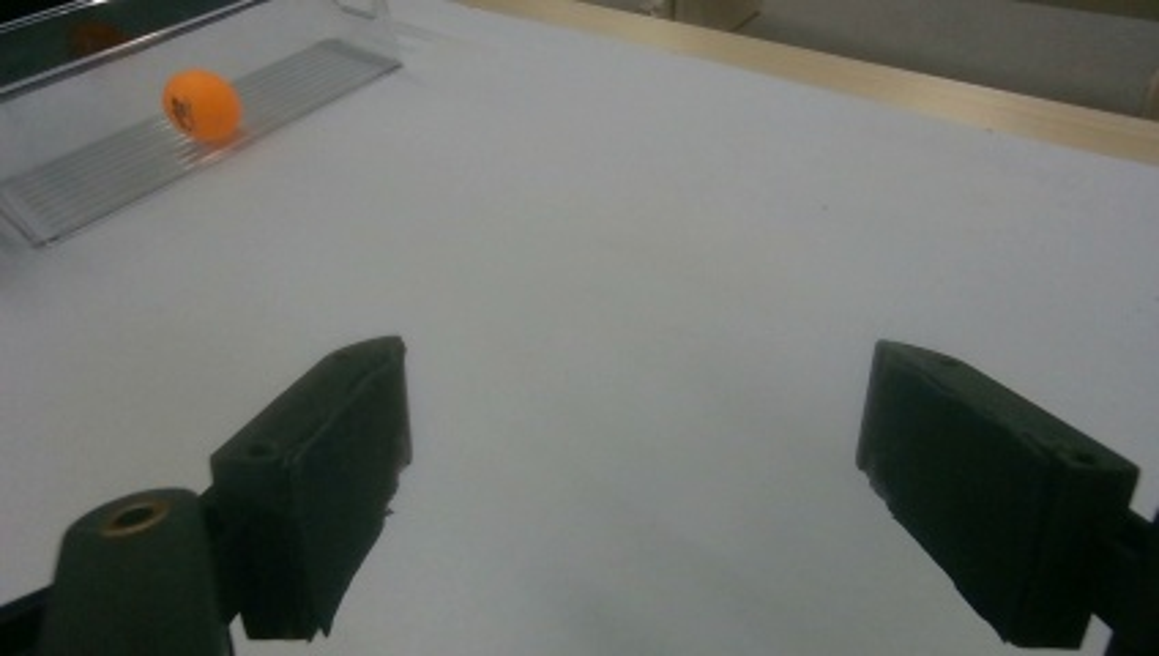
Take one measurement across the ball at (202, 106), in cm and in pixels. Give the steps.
Physical size ≈ 3.9 cm
Opposite edges: (186, 134), (219, 78)
Size in pixels = √((219 − 186)² + (134 − 78)²) = 65 px
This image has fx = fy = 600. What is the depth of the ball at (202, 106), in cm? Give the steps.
Distance = focal length × physical size ÷ size in pixels = 600 × 3.9 ÷ 65 = 36.0 cm
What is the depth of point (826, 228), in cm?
28.1
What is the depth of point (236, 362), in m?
0.25
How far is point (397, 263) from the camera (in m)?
0.28
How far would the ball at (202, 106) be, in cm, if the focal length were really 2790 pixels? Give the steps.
Distance = focal length × physical size ÷ size in pixels = 2790 × 3.9 ÷ 65 = 167.4 cm
